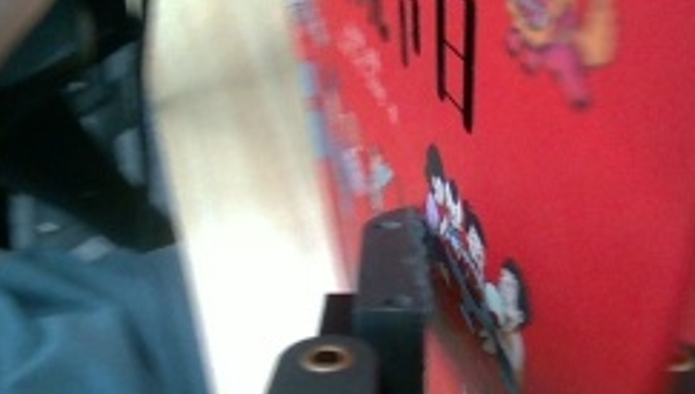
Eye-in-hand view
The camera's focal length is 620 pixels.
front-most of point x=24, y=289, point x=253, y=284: Point x=253, y=284.
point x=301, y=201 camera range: 0.350 m.
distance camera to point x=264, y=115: 0.392 m.
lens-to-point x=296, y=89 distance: 0.387 m.
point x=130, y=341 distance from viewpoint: 0.359 m.
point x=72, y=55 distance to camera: 0.407 m.
